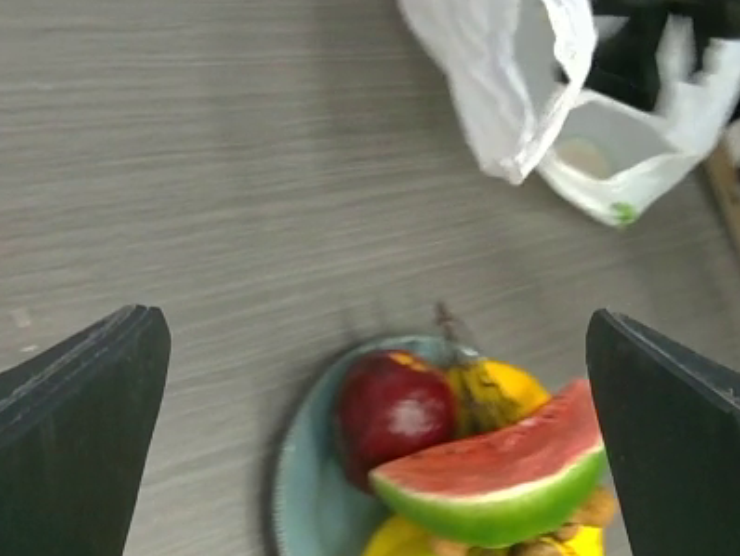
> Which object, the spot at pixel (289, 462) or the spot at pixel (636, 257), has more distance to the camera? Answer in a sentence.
The spot at pixel (636, 257) is the more distant one.
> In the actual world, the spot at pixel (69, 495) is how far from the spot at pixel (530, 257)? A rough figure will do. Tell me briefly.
Just about 53 centimetres.
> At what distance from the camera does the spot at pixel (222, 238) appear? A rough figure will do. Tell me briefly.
Somewhere near 48 centimetres.
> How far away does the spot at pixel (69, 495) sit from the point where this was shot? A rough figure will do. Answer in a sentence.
It's about 11 centimetres away.
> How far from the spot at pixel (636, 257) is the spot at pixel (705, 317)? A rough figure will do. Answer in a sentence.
I'd say 10 centimetres.
